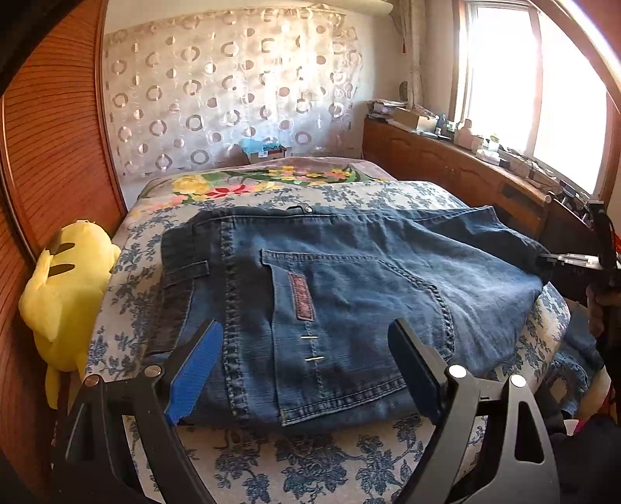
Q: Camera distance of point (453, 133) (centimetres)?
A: Somewhere near 140.2 cm.
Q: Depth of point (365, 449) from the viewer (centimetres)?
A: The depth is 12.4 cm.
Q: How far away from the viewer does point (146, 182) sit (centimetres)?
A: Around 161.0 cm.
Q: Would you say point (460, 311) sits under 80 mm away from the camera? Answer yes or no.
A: No.
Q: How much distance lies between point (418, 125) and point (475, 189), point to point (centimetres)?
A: Roughly 67.5 cm in a straight line.
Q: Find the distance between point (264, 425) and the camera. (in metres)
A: It's roughly 0.121 m from the lens.
